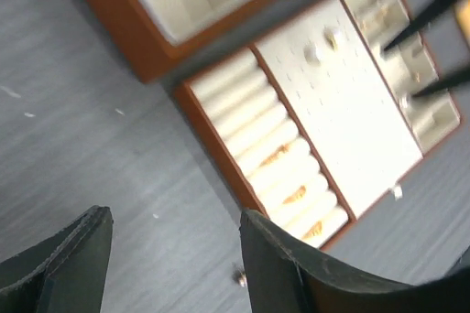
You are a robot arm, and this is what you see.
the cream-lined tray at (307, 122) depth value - 258 mm.
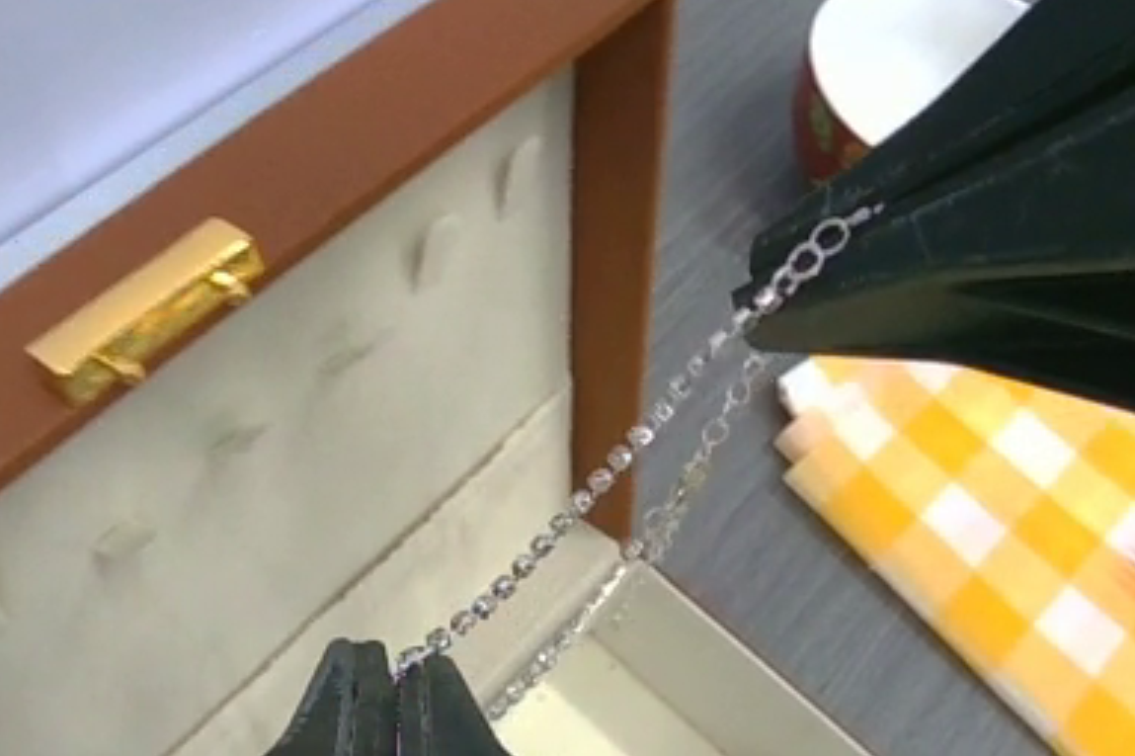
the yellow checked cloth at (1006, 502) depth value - 419 mm.
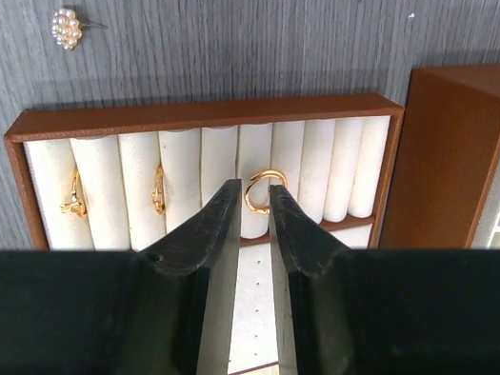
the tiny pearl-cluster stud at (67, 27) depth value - 126 mm.
